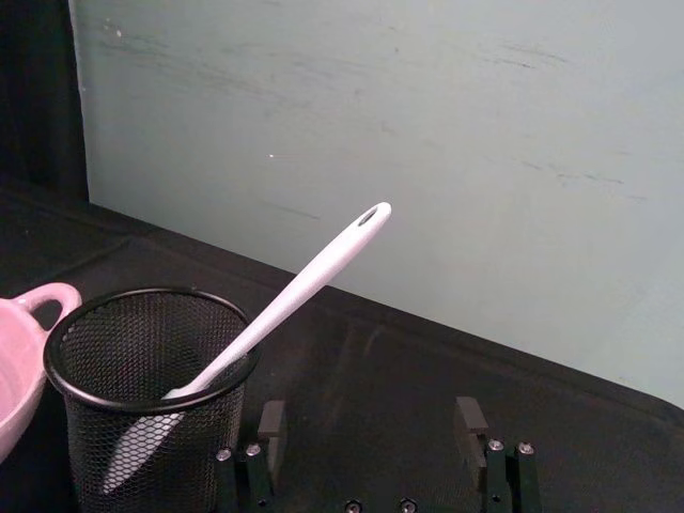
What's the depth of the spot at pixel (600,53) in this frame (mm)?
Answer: Close to 554 mm.
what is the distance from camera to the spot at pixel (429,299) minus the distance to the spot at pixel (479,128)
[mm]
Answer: Roughly 134 mm farther from the camera.
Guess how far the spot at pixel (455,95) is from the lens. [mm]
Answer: Maybe 624 mm.
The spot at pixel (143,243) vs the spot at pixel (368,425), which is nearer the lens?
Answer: The spot at pixel (368,425), it seems.
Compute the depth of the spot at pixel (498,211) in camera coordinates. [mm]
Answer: 669 mm.
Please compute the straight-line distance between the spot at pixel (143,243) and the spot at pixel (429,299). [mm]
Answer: That's roughly 496 mm.
